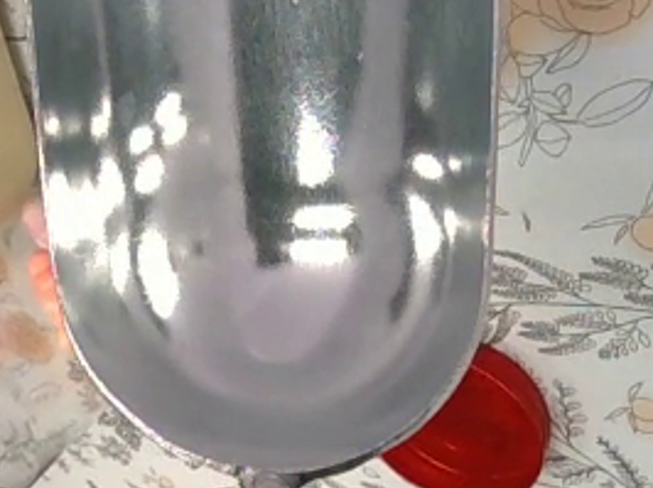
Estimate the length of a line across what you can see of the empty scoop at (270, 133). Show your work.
True size ≈ 6.0 cm
Endpoints: (38, 133), (494, 133)
Size in pixels = 494 − 38 = 456 px
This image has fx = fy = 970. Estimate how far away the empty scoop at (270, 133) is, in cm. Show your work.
Distance from the camera = focal length × true size ÷ size in pixels = 970 × 6.0 ÷ 456 = 12.8 cm
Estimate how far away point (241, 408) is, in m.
0.131
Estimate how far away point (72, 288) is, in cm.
13.0
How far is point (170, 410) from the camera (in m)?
0.131
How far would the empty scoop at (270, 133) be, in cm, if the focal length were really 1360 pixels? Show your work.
Distance from the camera = focal length × true size ÷ size in pixels = 1360 × 6.0 ÷ 456 = 17.9 cm
